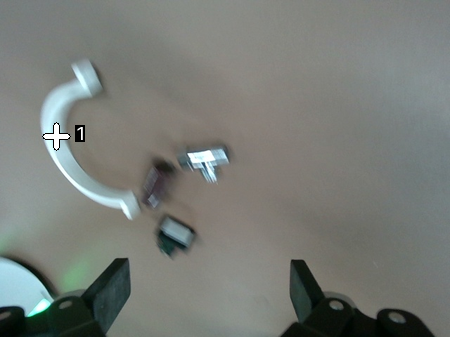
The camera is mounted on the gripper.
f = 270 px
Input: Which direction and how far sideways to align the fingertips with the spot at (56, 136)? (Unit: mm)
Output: 213 left
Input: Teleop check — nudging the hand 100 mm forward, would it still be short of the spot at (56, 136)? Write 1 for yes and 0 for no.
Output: 1
